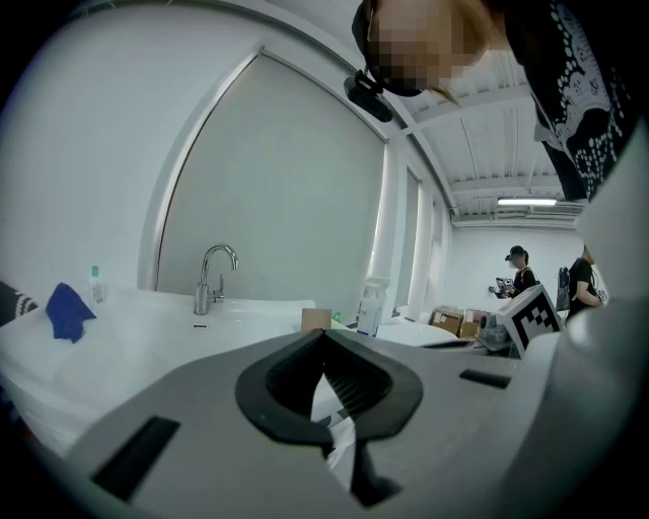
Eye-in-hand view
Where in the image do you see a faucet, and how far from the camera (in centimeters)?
(201, 298), 44.2 centimeters
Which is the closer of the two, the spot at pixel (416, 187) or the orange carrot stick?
Orange carrot stick not found.
